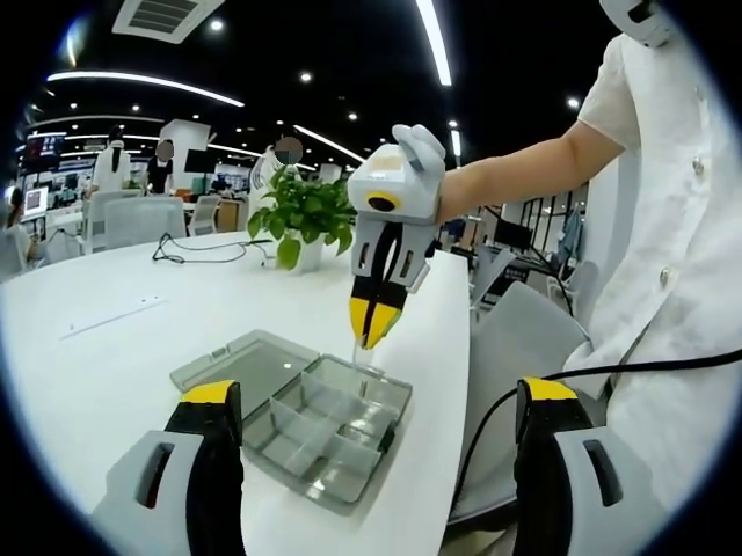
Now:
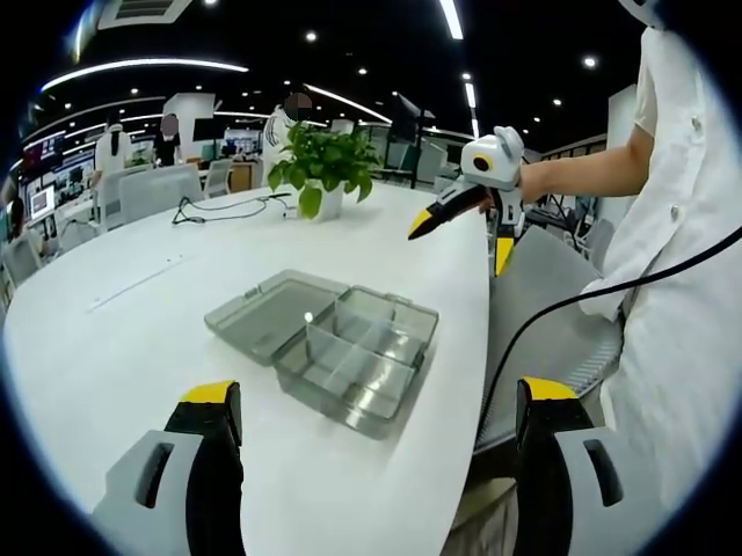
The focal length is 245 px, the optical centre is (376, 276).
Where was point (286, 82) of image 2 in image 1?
[279, 122]
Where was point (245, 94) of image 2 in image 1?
[239, 130]
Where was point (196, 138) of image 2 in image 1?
[188, 169]
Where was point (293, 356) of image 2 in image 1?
[256, 428]
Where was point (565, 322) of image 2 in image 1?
hidden
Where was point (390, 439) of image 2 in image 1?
[357, 514]
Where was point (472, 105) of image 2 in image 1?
[457, 154]
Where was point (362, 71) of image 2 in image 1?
[352, 116]
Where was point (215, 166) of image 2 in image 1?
[202, 201]
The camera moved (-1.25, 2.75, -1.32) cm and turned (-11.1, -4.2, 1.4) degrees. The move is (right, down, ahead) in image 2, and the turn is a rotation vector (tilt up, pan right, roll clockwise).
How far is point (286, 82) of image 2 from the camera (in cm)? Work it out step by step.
In image 1: (279, 122)
Lens distortion: too large to triangulate
Estimated depth ≈ 355.9 cm
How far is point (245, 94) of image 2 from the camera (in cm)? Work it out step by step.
In image 1: (239, 130)
Lens distortion: too large to triangulate
Estimated depth ≈ 362.2 cm
